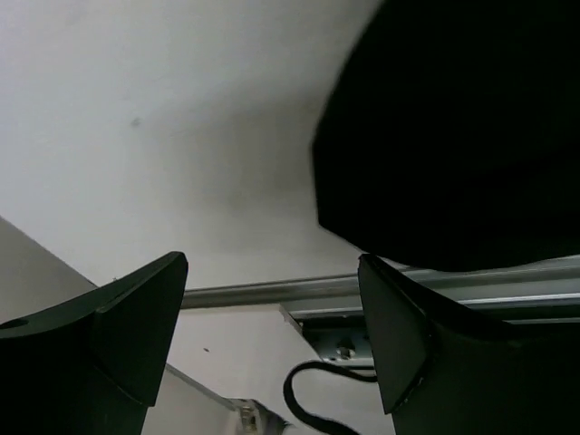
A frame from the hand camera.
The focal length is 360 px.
Can you tell if the spot at (139,345) is closer to the camera than the spot at (71,371)? Return a boolean.

false

Quick check: how far is the spot at (71,371) from the spot at (285,143)? No need to be exact. Write numbers in words.

eleven centimetres

Could you tell me how far apart the spot at (140,372) and the spot at (183,115) really are? No need to be exact. Write numbers in words.

ten centimetres

Compute the depth of the spot at (285,143) in camera coordinates. No need to be exact. Write numbers in words.

fifteen centimetres

The spot at (279,201) or the spot at (183,115): which one is nearer the camera?

the spot at (183,115)

Is the spot at (140,372) or the spot at (198,361) the nearer one?

the spot at (140,372)

